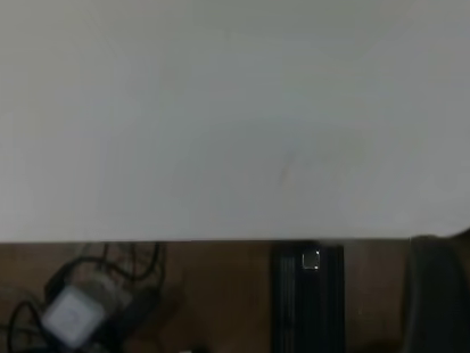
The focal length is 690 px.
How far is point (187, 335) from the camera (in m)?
1.203
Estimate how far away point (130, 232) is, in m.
0.388
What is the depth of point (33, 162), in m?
0.395
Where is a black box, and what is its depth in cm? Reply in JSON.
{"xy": [306, 313], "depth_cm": 116.1}
